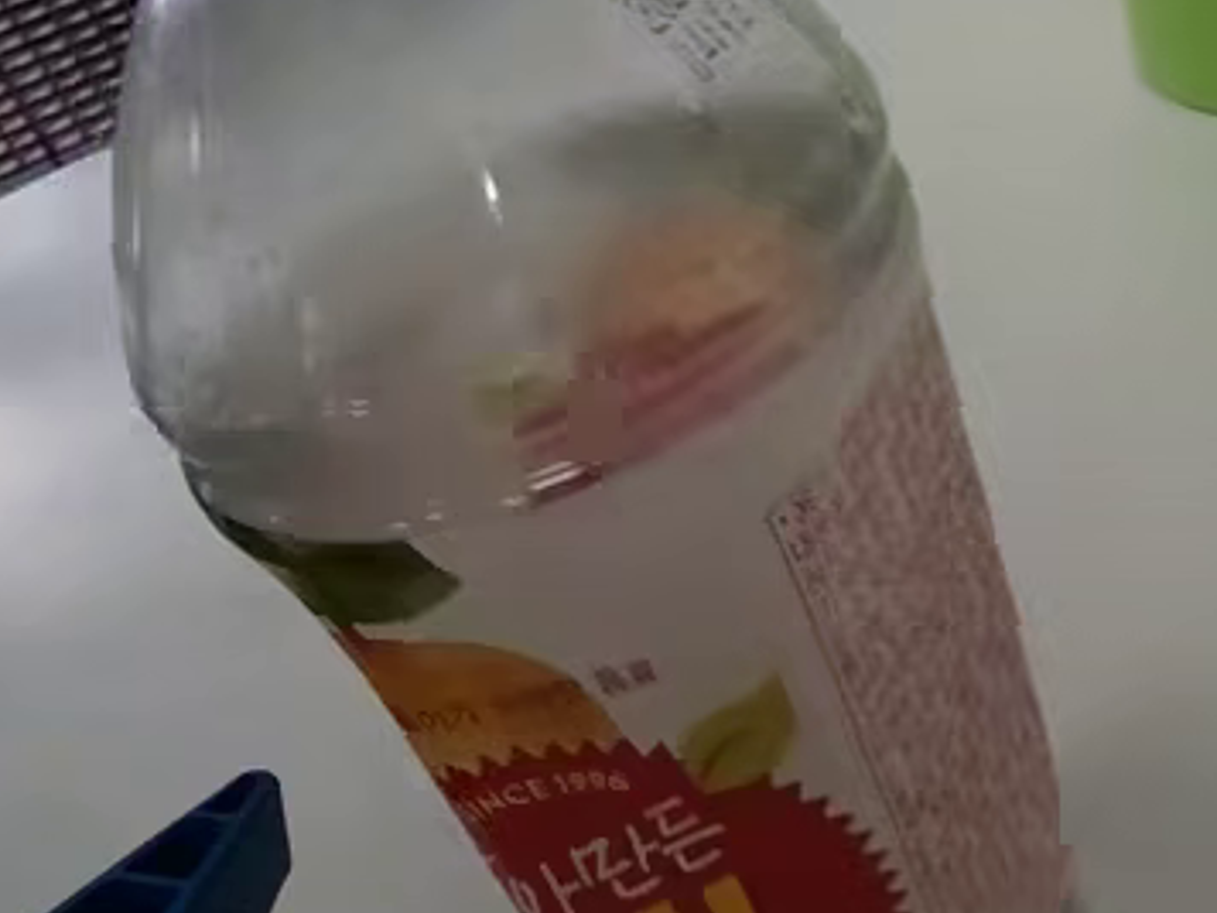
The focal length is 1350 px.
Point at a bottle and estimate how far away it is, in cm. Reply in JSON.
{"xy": [463, 220], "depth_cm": 9.0}
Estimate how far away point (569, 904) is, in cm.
12.3
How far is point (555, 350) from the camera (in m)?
0.09
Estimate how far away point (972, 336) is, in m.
0.35
